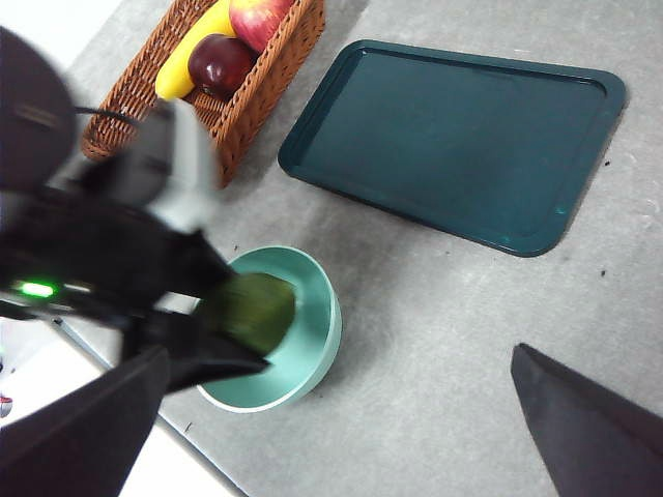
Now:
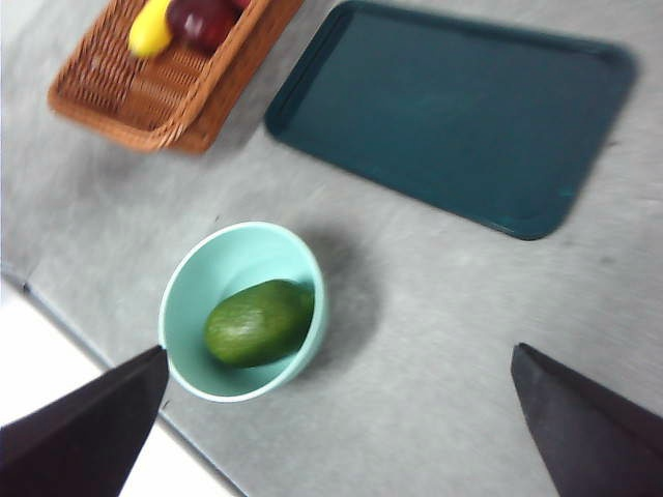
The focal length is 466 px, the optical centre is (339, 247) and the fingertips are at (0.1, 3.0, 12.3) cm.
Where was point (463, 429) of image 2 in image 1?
[471, 439]
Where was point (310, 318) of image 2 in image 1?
[324, 335]
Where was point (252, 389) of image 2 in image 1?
[268, 402]
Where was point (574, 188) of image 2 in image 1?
[570, 207]
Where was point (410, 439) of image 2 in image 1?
[421, 451]
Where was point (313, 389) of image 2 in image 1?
[327, 407]
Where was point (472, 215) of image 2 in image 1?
[474, 236]
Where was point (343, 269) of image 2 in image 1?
[353, 291]
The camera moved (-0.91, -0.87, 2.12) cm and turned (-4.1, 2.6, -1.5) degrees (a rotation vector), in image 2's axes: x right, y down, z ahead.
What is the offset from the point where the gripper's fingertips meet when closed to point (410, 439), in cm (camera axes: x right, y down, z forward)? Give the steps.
Match in image 1: (421, 451)
Lens distortion: small
Without the rotation = (421, 451) rotated by (4.1, -2.6, 1.5) degrees = (393, 413)
Parallax in y = 413 - 439 = -26 px
Pixels from centre = 413 - 247 = 166 px
Depth = (focal length × move down - pixels from centre × move ahead) / parallax = (466 × (-0.87) - 166 × 2.12) / (-26) = (-405.42 - 351.92) / (-26) = -757.34 / (-26) = 29.1 cm
Right of the camera = (x - centre x) × depth / focal length = (410 - 339) × 29.1 / 466 = 4.4 cm
Down from the camera = (y - centre y) × depth / focal length = (439 - 247) × 29.1 / 466 = 12.0 cm
Offset = (right, down, depth) - fingertips = (4.4, 12.0, 29.1) - (0.1, 3.0, 12.3) = (4.3, 9.0, 16.8) cm
If I closed now, would that point be between the fingertips? no
